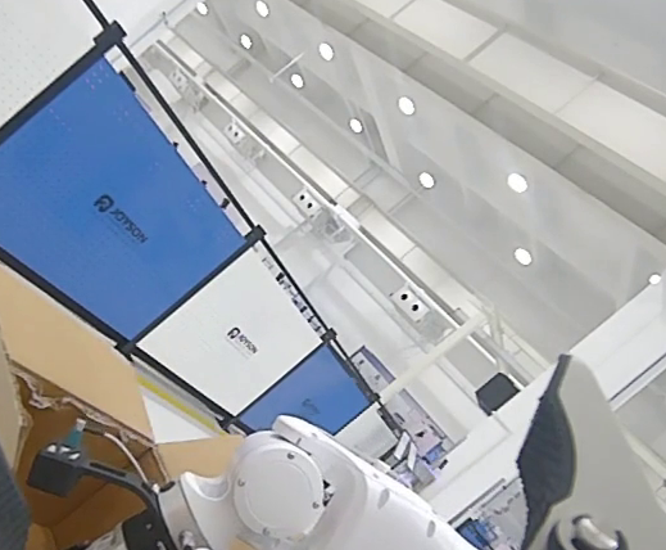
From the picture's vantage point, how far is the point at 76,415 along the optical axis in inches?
22.17

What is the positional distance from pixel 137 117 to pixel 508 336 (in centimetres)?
567.3

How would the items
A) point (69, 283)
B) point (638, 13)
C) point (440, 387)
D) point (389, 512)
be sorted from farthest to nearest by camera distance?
point (440, 387) > point (638, 13) > point (69, 283) > point (389, 512)

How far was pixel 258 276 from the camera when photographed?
3.970m

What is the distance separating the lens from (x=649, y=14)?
5274 mm

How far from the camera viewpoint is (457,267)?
7.656 metres

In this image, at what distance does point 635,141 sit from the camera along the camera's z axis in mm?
5615

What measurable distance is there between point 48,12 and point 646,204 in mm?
5264

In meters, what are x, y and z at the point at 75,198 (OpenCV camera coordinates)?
(-1.215, -0.370, 2.813)

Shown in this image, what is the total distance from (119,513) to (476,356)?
7.124 meters

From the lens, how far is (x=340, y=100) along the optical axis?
308.77 inches

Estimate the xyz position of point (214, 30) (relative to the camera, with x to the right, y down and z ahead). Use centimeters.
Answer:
(-155.2, -321.7, 820.4)

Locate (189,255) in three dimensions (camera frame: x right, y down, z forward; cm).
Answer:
(-81.8, -11.7, 348.5)

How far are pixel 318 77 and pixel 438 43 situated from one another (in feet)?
6.026

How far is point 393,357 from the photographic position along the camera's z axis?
23.501 ft

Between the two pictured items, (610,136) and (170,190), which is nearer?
(170,190)

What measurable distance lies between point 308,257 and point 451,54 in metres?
2.576

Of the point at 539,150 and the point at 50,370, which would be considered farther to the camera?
the point at 539,150

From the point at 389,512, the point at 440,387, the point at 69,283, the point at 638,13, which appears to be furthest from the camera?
the point at 440,387

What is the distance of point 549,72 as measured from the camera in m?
6.079

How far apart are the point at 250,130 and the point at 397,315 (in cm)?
283.3

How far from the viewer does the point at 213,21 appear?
821.5 cm
